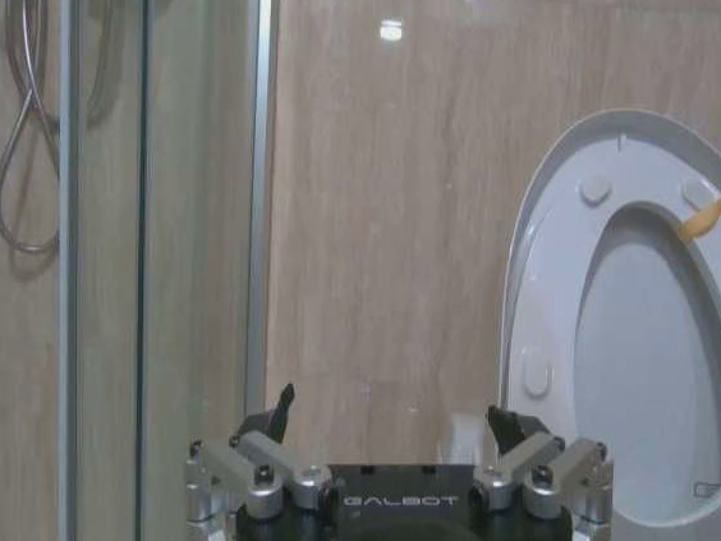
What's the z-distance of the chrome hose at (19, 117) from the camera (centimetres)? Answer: 86.2 centimetres
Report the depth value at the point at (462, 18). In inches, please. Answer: 32.9 inches
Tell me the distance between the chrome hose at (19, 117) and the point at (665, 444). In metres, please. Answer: 1.218 metres
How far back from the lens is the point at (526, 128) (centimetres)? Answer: 82.1 centimetres
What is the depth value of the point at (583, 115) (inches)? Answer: 32.1 inches
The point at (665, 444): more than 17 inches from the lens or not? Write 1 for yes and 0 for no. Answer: 1
